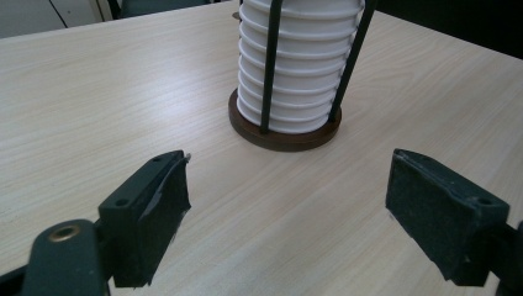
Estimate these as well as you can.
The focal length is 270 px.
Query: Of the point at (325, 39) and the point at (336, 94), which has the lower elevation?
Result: point at (336, 94)
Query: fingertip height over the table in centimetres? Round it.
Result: 7
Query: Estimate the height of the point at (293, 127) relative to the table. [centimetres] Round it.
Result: 2
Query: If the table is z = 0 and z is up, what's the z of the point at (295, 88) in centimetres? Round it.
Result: 6
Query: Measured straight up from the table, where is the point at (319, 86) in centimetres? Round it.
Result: 6
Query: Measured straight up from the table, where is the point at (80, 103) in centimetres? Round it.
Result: 0
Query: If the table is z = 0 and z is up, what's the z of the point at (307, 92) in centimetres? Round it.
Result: 5
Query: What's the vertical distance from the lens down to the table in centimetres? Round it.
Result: 16
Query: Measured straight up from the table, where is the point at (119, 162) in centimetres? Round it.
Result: 0
